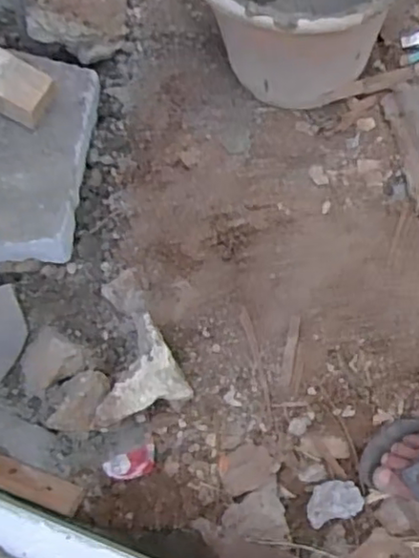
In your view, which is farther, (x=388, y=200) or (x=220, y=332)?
(x=220, y=332)

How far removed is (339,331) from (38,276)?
16.85 inches

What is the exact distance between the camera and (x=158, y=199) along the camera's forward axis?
0.847 metres

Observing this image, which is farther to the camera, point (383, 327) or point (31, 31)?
point (31, 31)

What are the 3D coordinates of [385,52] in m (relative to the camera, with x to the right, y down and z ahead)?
(0.218, -0.278, 0.808)

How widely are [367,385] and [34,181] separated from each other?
501 millimetres

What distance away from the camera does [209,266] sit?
2.808 feet

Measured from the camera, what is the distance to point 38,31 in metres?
0.869

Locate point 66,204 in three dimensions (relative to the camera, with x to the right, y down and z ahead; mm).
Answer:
(-183, -93, 847)

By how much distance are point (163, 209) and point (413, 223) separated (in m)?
0.316

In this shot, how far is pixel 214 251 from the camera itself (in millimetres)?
847

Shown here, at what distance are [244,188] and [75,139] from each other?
246 millimetres

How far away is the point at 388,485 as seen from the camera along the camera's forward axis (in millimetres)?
761

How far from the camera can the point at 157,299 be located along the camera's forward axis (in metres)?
0.870

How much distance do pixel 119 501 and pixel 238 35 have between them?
0.573 m

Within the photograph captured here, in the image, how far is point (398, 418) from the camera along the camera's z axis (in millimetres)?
790

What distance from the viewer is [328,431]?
0.806 m

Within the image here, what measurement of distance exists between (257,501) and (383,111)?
0.511 metres

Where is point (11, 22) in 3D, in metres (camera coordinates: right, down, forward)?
(-0.277, -0.359, 0.968)

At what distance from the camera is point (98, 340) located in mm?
886
